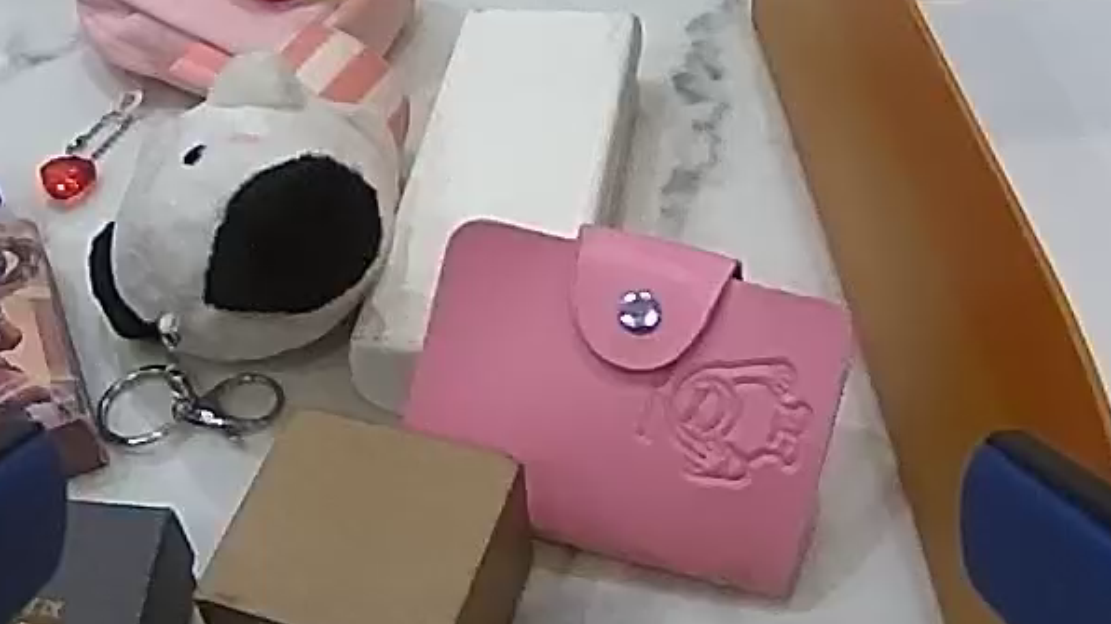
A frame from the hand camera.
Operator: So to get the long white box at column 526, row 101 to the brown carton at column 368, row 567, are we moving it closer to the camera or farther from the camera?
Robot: closer
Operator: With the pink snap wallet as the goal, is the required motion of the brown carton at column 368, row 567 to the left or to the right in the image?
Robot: right
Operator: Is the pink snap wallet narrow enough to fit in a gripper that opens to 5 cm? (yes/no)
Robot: no
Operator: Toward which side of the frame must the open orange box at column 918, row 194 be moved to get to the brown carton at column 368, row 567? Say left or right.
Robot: left
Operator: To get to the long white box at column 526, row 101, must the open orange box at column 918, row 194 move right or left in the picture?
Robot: left
